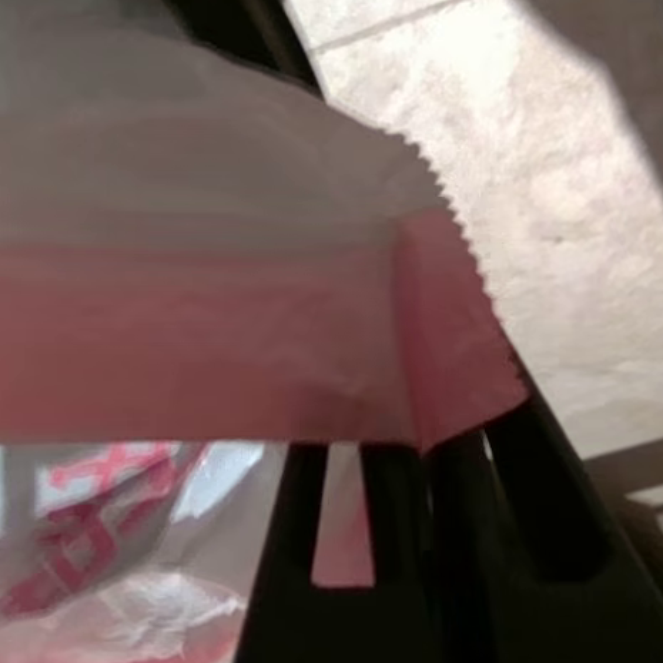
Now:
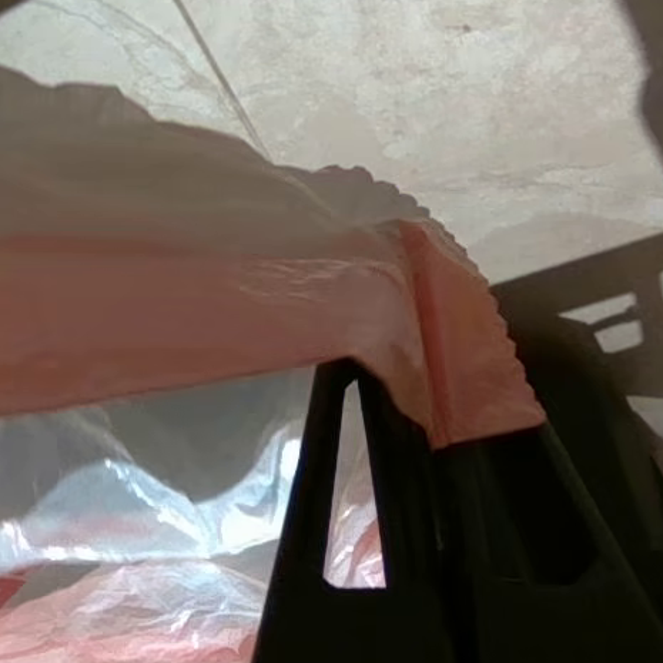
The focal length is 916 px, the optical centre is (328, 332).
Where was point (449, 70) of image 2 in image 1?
[542, 273]
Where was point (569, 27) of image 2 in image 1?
[644, 242]
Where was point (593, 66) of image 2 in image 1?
out of view
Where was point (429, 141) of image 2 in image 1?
[521, 332]
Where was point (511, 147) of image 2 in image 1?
[590, 339]
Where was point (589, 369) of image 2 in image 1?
[655, 549]
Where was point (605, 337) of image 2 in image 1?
out of view
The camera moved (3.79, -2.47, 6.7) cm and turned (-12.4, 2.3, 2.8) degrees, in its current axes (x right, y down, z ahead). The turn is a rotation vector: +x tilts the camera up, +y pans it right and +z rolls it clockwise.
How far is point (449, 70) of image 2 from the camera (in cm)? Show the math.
Match in image 1: (542, 273)
Lens distortion: small
With the camera's turn undone = (542, 273) rotated by (12.4, -2.3, -2.8) degrees = (503, 59)
Disparity in x = 503 - 449 = 54 px
Pixels from centre = 503 - 328 = 175 px
Depth = (focal length * move right - pixels from centre * move ahead) / disparity = (916 * 3.79 - 175 * 6.7) / 54 = (3471.64 - 1172.5) / 54 = 2299.14 / 54 = 42.6 cm
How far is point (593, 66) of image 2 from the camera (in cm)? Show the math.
Match in image 1: out of view, so can't triangulate
Estimated depth ~ 42.7 cm
